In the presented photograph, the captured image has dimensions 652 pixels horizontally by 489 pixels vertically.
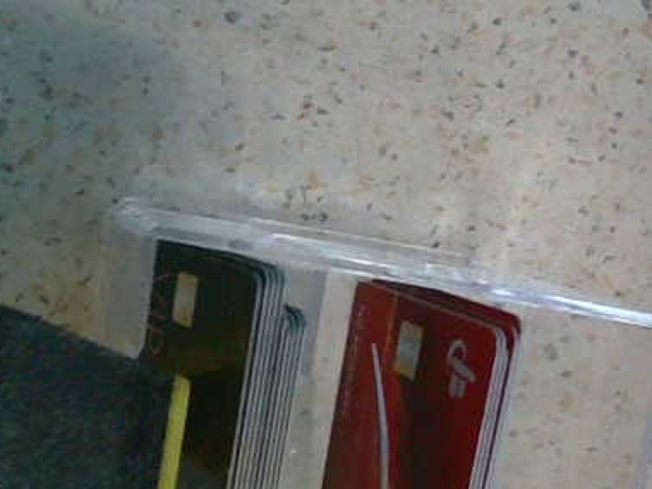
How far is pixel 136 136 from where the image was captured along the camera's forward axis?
173 millimetres

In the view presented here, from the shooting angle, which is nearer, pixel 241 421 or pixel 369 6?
pixel 241 421

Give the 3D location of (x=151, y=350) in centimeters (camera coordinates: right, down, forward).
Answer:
(-3.7, 2.3, 14.6)

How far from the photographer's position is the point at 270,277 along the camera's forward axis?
124 millimetres

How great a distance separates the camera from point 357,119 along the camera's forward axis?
0.576 feet

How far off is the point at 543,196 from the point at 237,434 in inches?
4.19

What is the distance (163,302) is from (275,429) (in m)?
0.038

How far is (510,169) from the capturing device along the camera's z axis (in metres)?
0.179

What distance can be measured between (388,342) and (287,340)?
2.5cm

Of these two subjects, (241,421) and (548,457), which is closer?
(241,421)

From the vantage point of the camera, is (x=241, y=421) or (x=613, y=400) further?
(x=613, y=400)

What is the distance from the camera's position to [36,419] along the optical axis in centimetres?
8.6

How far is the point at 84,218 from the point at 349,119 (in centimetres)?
7.1

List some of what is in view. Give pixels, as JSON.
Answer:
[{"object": "single card", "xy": [383, 460]}, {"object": "clear acrylic box", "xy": [579, 392]}]

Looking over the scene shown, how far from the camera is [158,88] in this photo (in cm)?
17.2

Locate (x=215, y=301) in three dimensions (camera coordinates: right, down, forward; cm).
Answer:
(-2.1, 1.1, 13.2)

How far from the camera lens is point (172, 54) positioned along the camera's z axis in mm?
172

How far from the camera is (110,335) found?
176 mm
